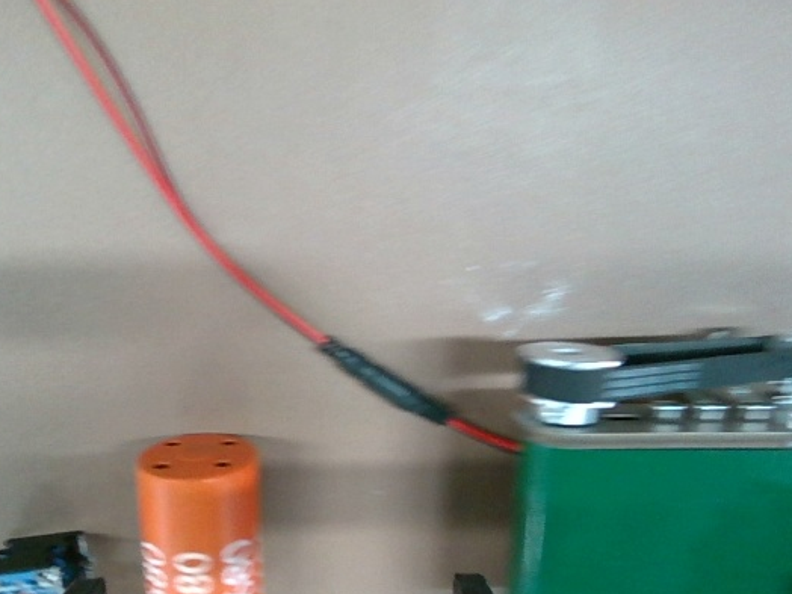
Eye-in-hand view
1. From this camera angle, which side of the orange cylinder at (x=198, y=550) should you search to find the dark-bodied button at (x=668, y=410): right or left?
Right.
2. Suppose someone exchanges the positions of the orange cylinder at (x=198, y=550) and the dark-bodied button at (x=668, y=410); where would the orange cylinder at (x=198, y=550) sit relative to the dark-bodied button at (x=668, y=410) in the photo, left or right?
Right.
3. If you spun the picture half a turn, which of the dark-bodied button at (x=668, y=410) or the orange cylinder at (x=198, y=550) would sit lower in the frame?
The dark-bodied button.
